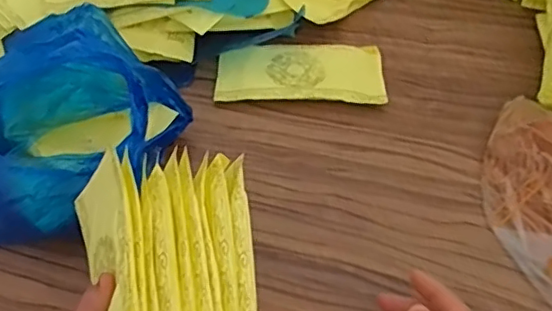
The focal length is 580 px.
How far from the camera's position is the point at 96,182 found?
396 millimetres

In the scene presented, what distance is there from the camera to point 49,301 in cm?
45.8

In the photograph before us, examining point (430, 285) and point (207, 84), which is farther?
point (207, 84)

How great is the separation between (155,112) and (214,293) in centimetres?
23.1

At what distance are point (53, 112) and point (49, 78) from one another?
1.16 inches

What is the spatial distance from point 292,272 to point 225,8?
0.980ft

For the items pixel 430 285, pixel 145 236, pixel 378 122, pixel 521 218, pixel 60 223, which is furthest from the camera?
pixel 378 122

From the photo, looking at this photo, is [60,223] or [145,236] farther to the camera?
[60,223]

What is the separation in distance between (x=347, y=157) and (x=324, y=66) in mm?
112

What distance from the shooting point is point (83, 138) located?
516 mm

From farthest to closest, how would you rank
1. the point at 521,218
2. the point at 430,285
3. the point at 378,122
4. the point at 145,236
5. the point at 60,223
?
the point at 378,122, the point at 521,218, the point at 60,223, the point at 430,285, the point at 145,236

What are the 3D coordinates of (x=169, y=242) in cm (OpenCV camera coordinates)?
(-6.7, 5.5, 36.0)

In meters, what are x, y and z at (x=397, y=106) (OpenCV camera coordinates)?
(0.122, -0.050, 0.599)

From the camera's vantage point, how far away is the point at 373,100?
0.599 metres

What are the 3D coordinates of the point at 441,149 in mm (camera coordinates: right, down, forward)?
(157, -6, 568)

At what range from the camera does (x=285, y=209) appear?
522 millimetres

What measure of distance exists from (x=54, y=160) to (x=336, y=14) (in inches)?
14.12

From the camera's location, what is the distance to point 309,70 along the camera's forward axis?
24.17 inches

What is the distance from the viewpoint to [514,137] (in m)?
0.550

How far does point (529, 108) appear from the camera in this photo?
22.42 inches

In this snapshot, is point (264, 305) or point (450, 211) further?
point (450, 211)

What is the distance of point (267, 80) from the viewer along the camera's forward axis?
60.6 cm

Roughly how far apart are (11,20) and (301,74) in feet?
1.005
